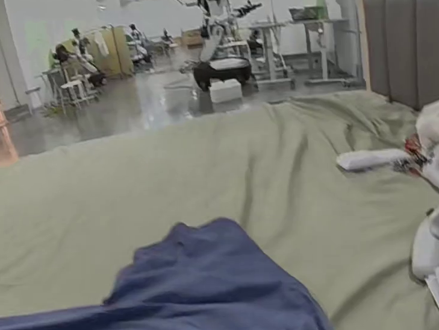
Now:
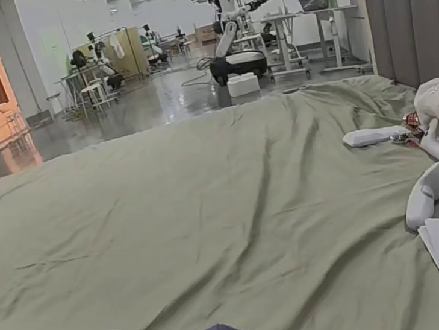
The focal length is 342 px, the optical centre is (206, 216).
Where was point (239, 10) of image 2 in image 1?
[227, 15]
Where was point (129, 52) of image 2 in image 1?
[113, 50]
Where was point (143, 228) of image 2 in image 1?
[103, 252]
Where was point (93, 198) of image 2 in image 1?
[53, 209]
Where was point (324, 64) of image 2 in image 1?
[309, 76]
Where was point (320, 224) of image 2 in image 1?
[311, 265]
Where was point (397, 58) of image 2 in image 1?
[394, 74]
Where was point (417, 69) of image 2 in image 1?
[416, 88]
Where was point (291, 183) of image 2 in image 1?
[277, 209]
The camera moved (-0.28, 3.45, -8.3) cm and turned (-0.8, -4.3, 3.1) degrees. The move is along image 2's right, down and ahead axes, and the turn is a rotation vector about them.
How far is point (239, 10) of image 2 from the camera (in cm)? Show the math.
In image 1: (227, 15)
Lens distortion: too large to triangulate
Depth ≈ 358.6 cm
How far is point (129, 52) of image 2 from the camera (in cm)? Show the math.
In image 1: (113, 50)
Lens distortion: too large to triangulate
Depth ≈ 640.4 cm
